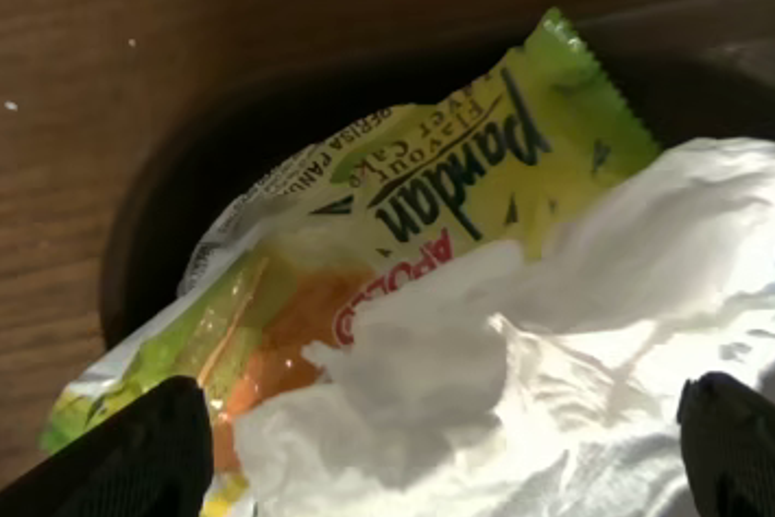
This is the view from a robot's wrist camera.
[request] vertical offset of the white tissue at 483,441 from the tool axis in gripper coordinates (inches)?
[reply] 1.1 down
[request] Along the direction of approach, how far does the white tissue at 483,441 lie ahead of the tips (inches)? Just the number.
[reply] 0.8
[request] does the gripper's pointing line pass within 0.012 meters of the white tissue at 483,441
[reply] Nope
